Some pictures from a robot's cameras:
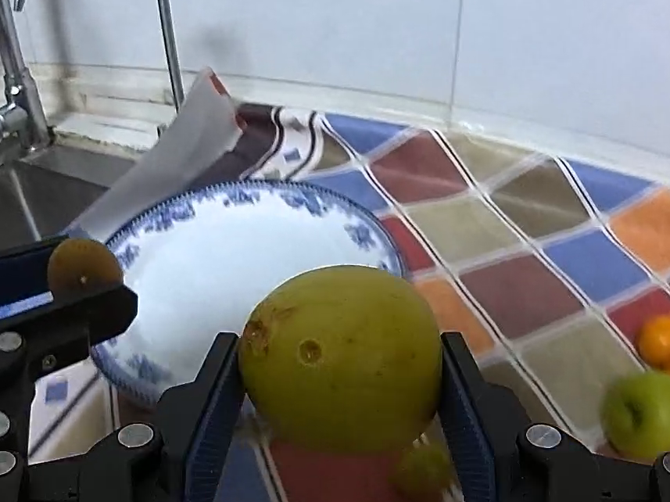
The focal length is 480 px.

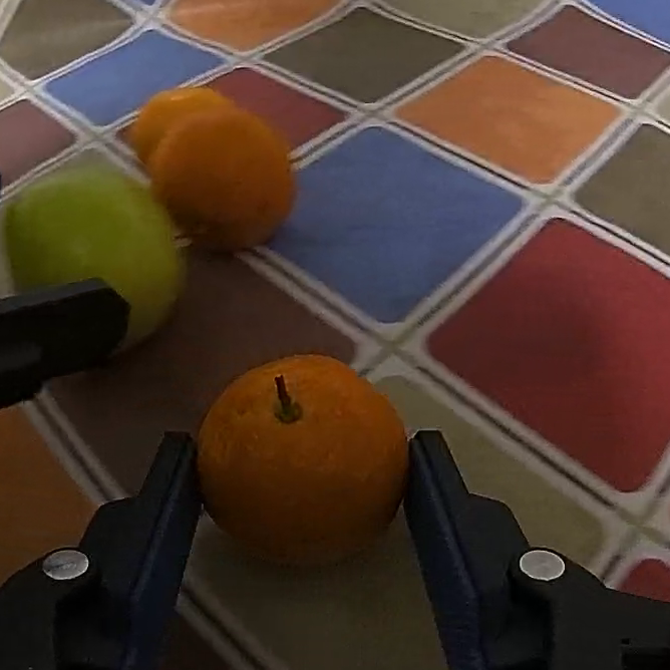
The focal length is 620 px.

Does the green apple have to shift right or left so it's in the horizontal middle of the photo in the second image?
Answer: right
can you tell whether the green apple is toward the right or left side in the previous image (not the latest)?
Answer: right
